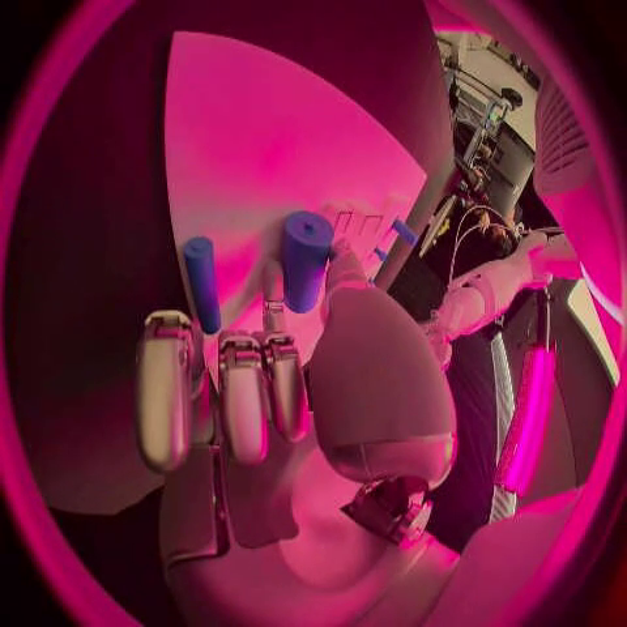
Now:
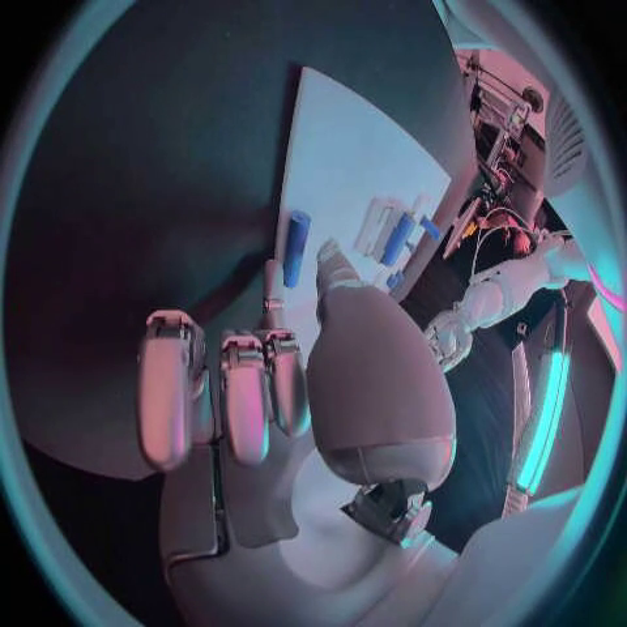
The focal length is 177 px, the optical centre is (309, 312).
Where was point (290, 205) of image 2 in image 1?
[190, 231]
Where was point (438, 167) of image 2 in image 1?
[413, 163]
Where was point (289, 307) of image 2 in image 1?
hidden
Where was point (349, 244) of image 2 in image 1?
hidden
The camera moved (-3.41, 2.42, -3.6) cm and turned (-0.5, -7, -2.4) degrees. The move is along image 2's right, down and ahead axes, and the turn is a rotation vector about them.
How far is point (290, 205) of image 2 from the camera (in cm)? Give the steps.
In image 1: (190, 231)
Lens distortion: too large to triangulate
Depth by eye ~ 11.2 cm
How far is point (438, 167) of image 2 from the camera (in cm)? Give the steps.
In image 1: (413, 163)
Lens distortion: too large to triangulate
Depth by eye ~ 20.3 cm
